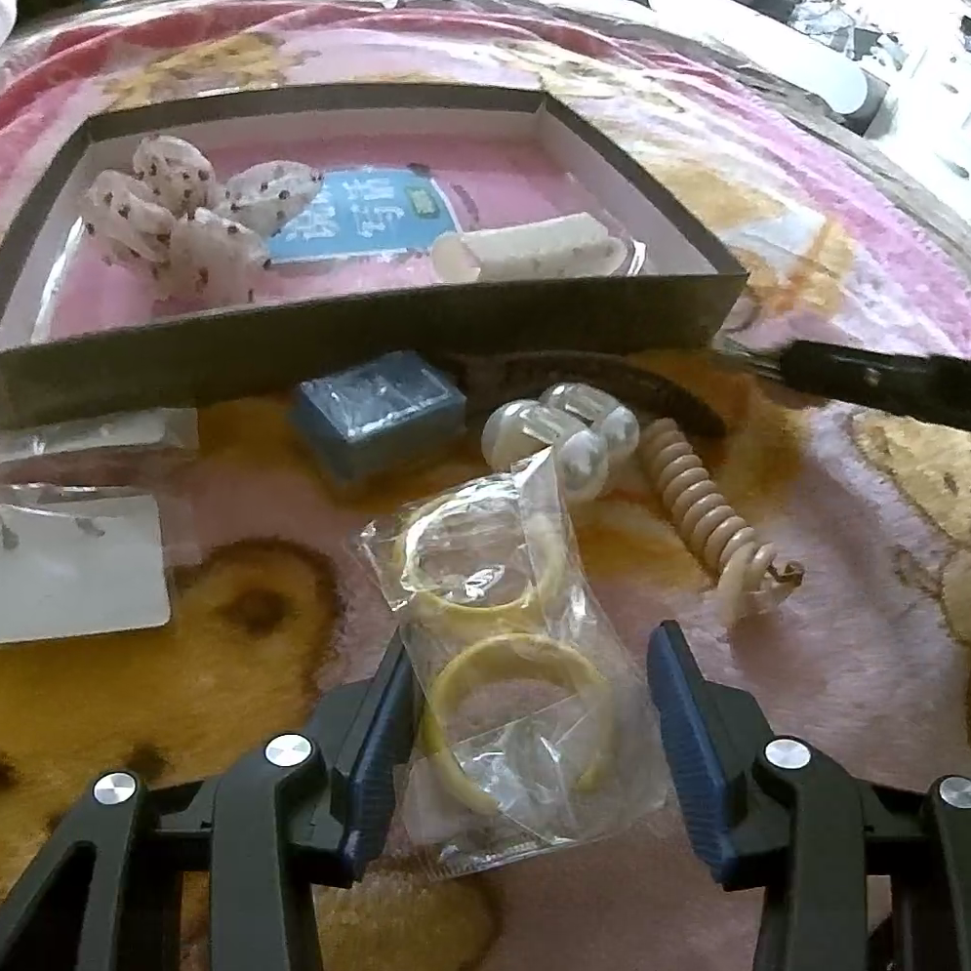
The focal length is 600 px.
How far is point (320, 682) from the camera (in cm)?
13.3
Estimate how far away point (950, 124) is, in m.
1.08
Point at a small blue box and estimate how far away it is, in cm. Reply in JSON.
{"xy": [365, 420], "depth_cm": 15.5}
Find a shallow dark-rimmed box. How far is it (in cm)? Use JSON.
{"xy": [245, 349], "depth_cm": 16.5}
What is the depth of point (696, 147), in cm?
44.8
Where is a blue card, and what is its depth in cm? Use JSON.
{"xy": [365, 209], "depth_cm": 25.7}
